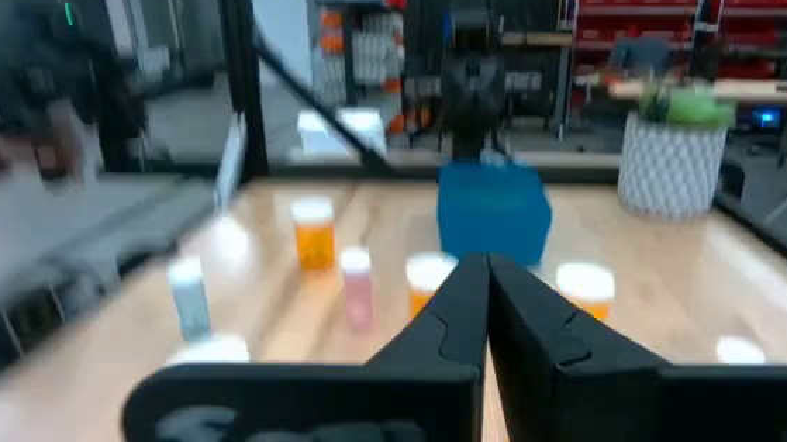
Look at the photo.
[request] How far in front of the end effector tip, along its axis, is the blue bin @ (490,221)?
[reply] 33.7 cm.
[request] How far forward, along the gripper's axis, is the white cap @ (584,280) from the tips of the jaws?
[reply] 20.8 cm.
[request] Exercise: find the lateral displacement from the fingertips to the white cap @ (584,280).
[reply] Right by 10.1 cm.
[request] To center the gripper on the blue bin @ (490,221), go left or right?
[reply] Right.
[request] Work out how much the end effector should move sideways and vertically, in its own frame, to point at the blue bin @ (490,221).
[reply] Right by 4.2 cm / down by 14.1 cm.
